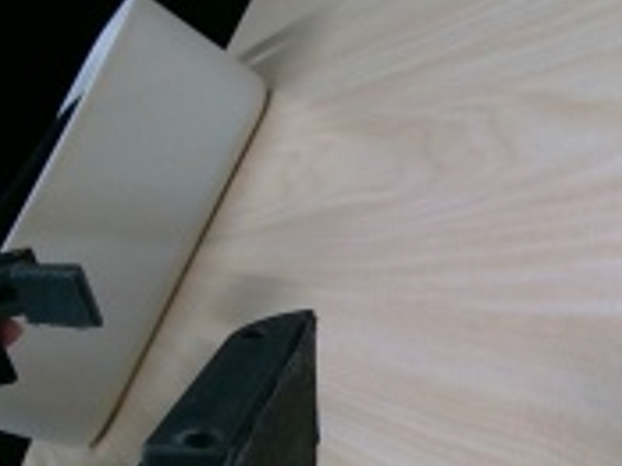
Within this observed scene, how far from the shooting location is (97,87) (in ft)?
1.50

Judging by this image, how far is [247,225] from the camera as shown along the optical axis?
1.419 ft

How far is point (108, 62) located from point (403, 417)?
0.32m

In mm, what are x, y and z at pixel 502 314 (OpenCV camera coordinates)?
(50, 21, 194)

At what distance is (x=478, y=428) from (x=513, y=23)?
0.496 ft

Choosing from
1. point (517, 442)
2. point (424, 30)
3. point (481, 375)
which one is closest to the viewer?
point (517, 442)

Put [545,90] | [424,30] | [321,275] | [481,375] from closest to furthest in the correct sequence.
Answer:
[481,375], [545,90], [321,275], [424,30]

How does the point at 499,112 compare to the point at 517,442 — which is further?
the point at 499,112

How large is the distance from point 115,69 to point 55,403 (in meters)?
0.19

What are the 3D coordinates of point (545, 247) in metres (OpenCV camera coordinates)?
(0.060, 0.003, 0.192)

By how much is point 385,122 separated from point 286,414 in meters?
0.25

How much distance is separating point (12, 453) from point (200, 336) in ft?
3.09

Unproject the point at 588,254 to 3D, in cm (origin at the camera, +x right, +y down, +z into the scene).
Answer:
(6.6, 0.5, 17.7)

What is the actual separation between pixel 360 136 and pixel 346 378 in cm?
13.0

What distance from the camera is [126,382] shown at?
48.0cm

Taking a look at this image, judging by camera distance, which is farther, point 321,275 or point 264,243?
point 264,243

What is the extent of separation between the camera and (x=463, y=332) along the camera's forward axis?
20.6cm

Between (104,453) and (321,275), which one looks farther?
(104,453)

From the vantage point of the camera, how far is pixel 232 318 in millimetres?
381

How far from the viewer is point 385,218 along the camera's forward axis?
283 millimetres

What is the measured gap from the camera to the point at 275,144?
1.506 feet

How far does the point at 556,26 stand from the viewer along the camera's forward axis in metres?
0.24

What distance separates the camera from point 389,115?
12.91 inches
